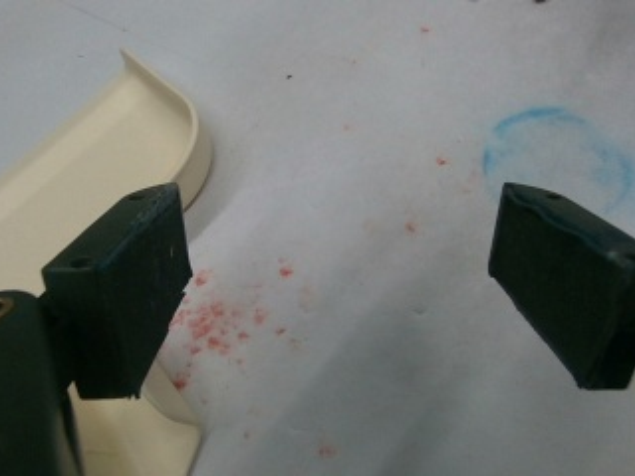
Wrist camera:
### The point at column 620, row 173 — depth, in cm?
13.9 cm.

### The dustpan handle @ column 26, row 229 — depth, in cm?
19.2 cm.

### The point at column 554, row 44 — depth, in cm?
16.9 cm.

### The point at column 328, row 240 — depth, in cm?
15.4 cm.

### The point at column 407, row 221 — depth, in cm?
15.0 cm.

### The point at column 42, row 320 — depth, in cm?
7.1 cm.

